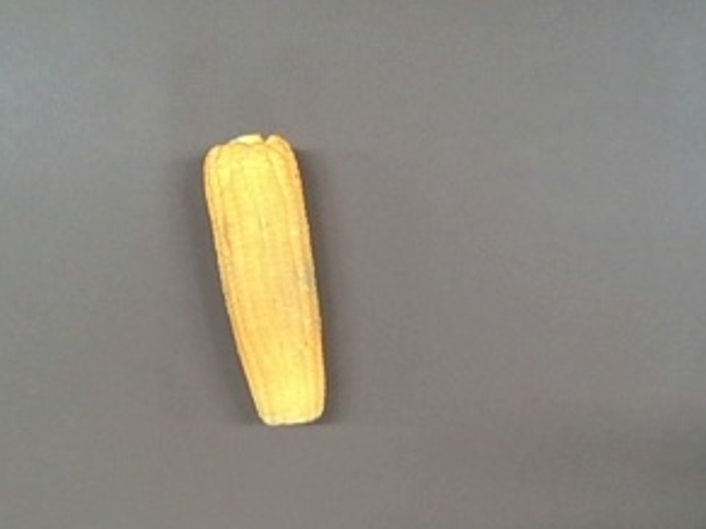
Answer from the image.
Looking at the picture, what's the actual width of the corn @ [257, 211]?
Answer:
1.9 inches
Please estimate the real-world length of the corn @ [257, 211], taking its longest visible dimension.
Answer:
6.0 inches
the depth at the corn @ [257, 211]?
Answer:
18.8 inches
